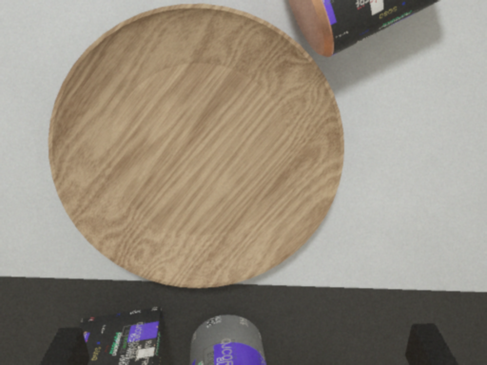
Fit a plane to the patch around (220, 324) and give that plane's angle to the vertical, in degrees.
0

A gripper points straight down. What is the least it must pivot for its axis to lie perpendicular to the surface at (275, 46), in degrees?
32

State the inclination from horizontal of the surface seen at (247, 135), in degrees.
0

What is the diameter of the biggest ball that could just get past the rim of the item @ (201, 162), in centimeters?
24

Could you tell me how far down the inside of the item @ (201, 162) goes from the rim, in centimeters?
2

